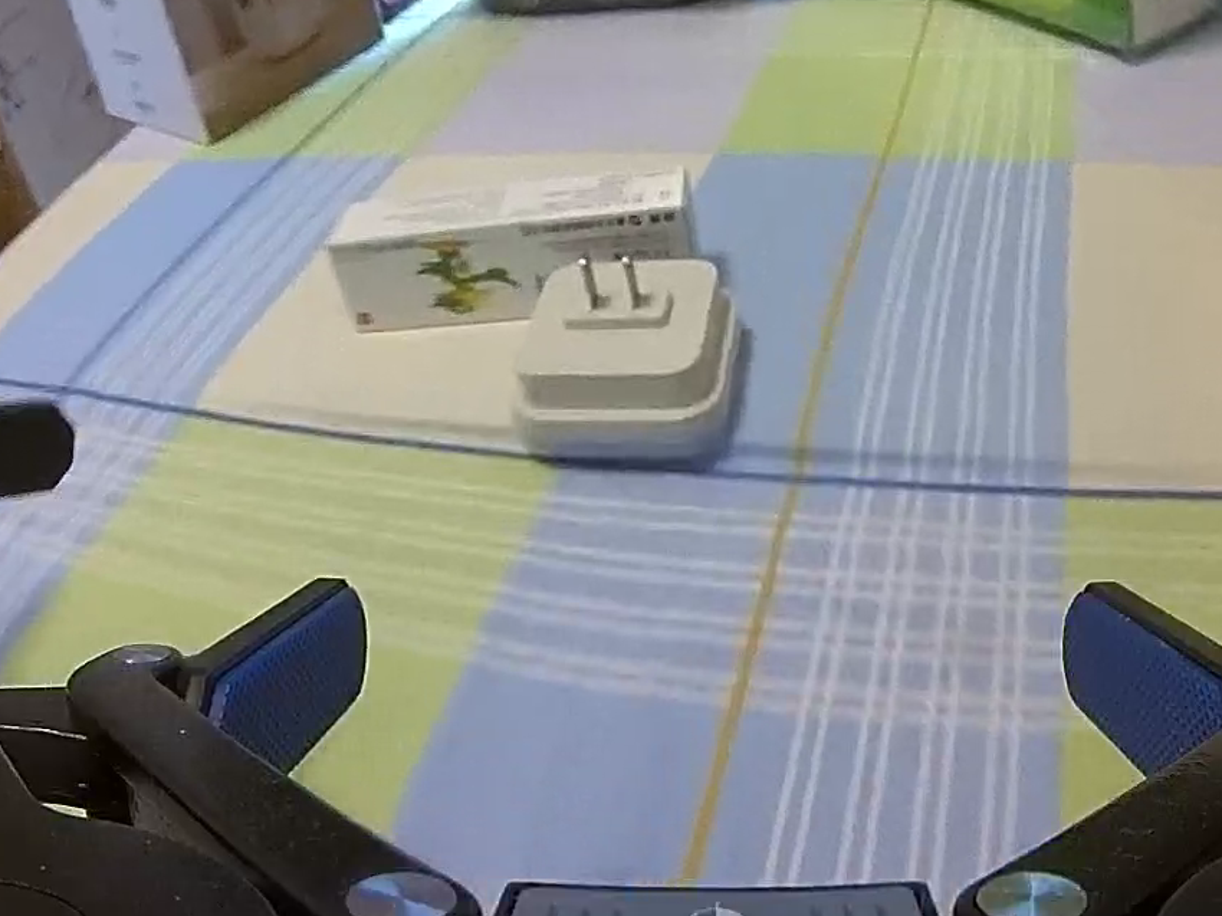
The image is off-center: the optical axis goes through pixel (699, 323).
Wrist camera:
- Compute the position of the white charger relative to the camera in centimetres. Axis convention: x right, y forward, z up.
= (-2.2, 30.5, -0.3)
